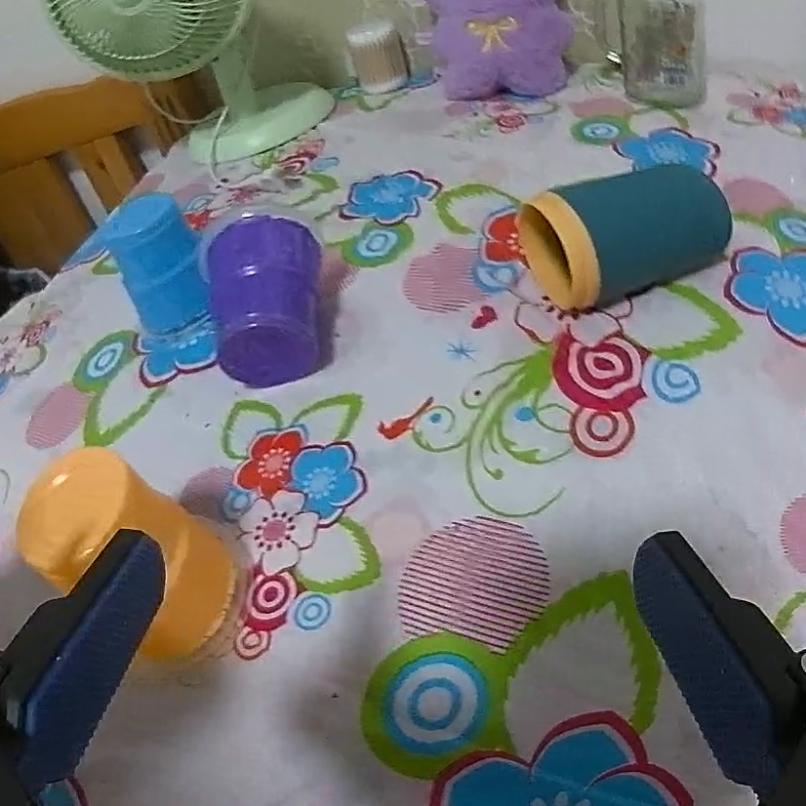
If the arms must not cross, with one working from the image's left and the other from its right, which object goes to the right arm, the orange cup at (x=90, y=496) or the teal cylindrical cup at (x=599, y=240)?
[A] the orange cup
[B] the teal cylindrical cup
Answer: B
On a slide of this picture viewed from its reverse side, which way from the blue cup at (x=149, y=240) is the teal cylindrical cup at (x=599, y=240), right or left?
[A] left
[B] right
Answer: A
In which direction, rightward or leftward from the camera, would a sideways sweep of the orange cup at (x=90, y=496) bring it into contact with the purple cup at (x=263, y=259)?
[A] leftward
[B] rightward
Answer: B
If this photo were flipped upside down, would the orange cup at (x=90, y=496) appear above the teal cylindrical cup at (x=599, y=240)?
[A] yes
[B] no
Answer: A
